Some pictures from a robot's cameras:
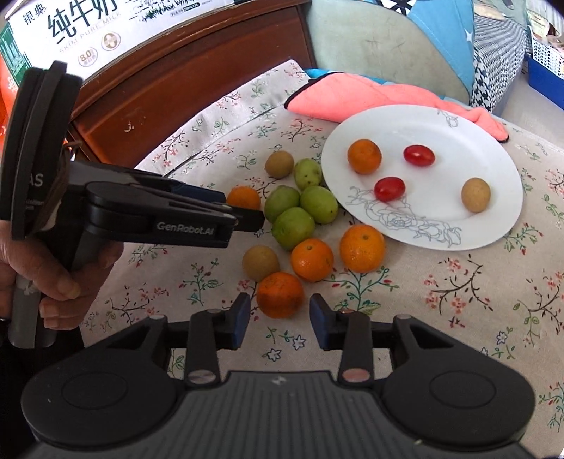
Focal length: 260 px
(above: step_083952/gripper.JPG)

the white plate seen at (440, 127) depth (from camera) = 238 millimetres
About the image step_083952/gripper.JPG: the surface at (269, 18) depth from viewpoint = 338 millimetres
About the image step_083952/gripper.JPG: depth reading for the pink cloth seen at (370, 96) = 284 millimetres
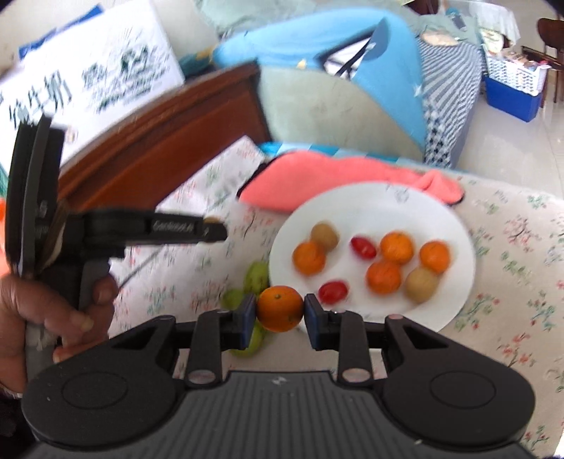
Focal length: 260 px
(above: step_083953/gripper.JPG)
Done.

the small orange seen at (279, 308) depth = 128 millimetres
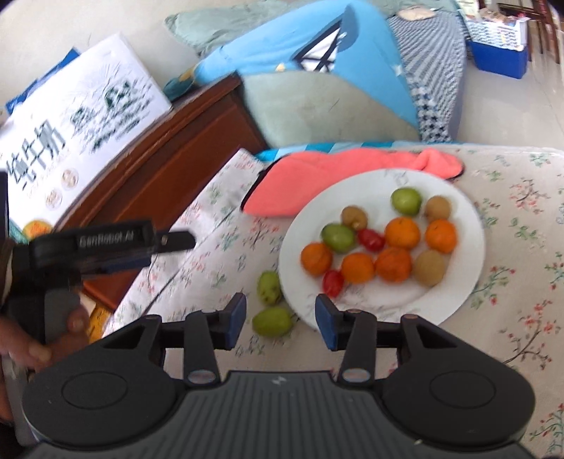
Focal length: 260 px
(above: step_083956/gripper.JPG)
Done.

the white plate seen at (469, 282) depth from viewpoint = 165 millimetres
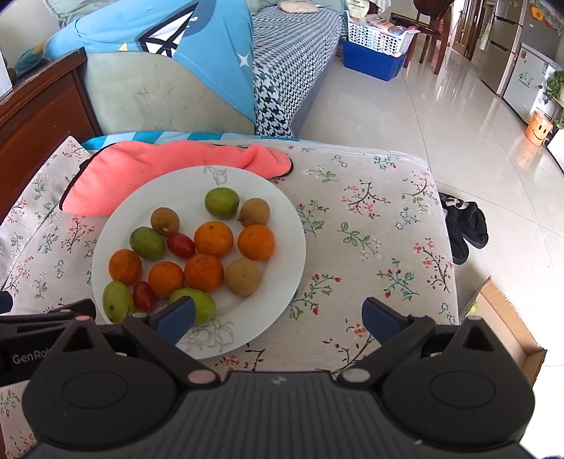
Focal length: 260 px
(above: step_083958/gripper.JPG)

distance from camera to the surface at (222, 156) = 295 millimetres
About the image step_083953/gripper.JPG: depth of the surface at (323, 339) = 93 millimetres
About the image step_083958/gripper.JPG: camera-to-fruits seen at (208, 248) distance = 211 millimetres
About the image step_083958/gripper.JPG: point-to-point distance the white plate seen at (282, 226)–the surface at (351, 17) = 1610 millimetres
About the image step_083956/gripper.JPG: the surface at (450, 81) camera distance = 569 millimetres
